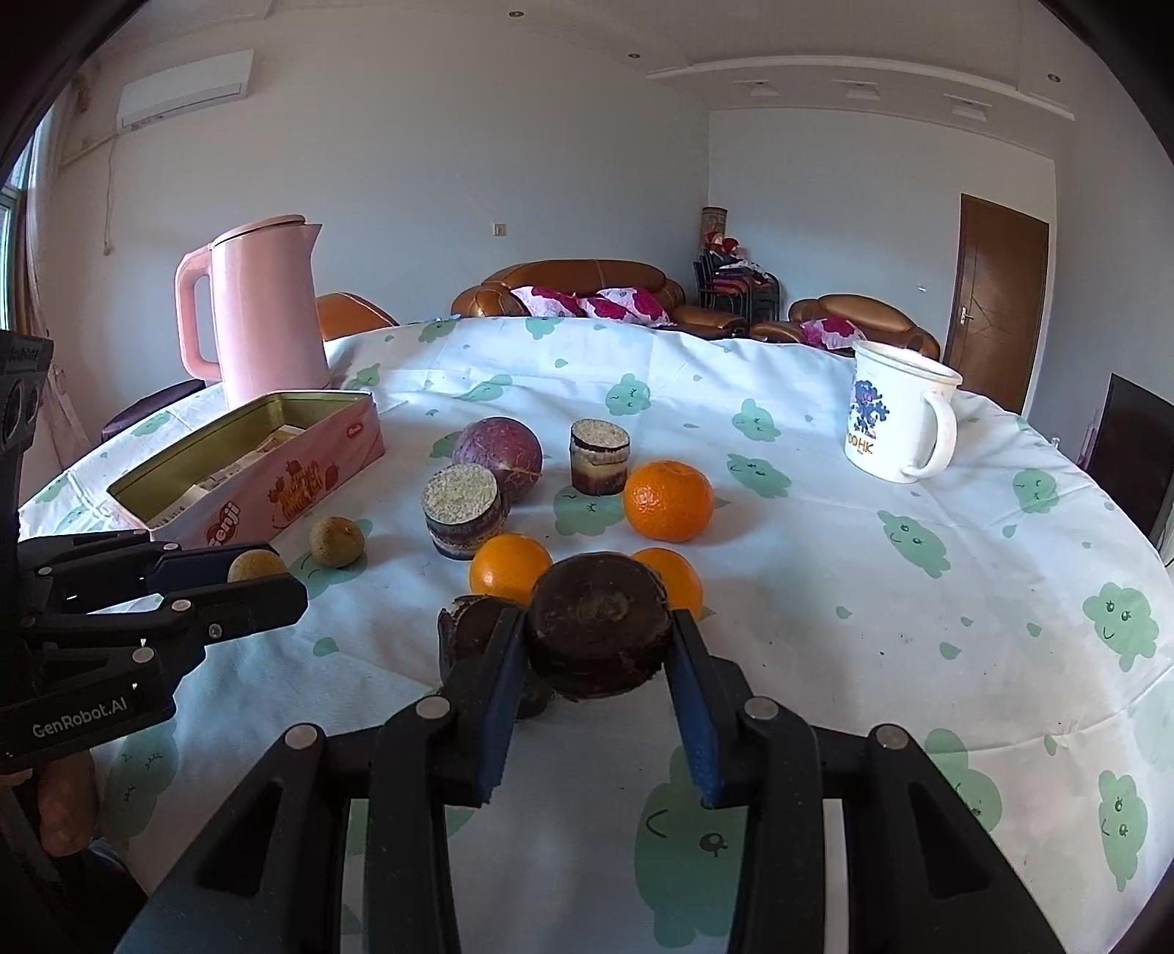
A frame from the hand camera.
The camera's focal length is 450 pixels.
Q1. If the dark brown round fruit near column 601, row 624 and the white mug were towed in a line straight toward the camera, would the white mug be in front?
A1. no

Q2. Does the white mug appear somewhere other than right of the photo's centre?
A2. no

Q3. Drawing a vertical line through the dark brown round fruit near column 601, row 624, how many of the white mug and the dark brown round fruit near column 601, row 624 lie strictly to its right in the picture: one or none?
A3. one

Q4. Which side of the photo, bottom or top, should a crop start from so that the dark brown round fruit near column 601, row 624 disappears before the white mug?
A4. bottom

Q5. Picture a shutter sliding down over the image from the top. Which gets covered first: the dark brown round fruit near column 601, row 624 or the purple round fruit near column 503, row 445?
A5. the purple round fruit

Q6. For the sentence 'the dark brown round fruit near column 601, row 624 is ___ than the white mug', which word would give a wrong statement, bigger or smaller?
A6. bigger

